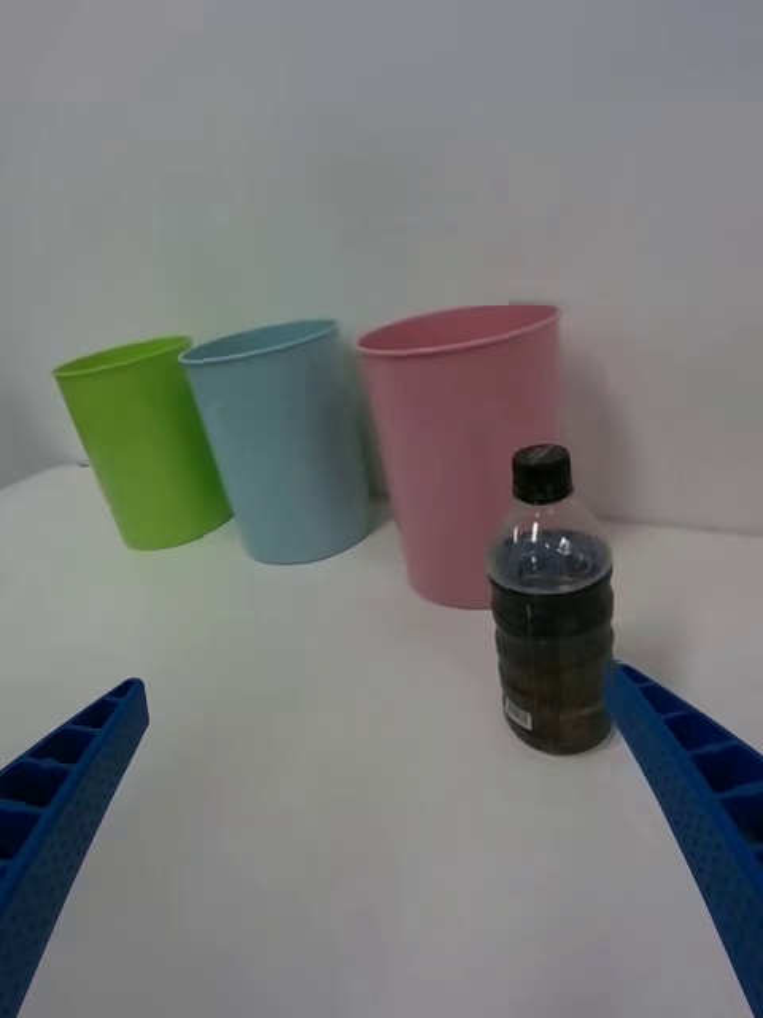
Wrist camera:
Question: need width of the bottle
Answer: 0.065 meters.

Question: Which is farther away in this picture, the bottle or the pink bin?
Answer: The pink bin.

